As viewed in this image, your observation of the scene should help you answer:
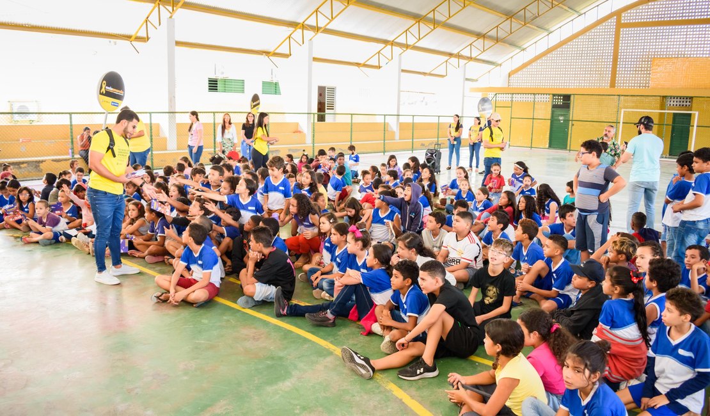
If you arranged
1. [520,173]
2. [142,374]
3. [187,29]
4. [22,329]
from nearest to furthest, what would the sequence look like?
[142,374], [22,329], [520,173], [187,29]

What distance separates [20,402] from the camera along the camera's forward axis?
142 inches

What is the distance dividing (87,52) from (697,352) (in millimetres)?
18245

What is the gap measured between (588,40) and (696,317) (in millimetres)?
27160

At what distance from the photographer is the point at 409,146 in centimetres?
2488

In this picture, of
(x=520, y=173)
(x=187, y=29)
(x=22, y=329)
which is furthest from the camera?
(x=187, y=29)

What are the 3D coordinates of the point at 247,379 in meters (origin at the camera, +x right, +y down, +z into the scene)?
(-0.82, 1.30, 4.00)

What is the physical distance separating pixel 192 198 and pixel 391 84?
750 inches

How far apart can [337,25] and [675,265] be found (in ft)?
61.2

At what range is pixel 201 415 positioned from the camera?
11.6 ft

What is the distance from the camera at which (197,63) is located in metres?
20.1

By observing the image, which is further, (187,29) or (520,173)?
(187,29)

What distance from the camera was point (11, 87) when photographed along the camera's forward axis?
610 inches

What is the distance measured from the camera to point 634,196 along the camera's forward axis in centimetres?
752

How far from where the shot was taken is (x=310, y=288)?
6.15 meters

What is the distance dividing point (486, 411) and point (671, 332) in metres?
1.27

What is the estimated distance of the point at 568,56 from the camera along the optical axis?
27.7 meters

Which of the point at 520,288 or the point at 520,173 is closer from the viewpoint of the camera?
the point at 520,288

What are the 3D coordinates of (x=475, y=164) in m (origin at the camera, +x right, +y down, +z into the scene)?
(4.07, -1.46, 17.78)

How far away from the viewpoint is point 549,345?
3.55 m

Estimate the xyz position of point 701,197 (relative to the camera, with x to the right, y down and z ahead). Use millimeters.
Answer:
(3670, -112, 5586)

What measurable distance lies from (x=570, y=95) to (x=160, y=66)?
1912 centimetres

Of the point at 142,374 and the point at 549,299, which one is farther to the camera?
the point at 549,299
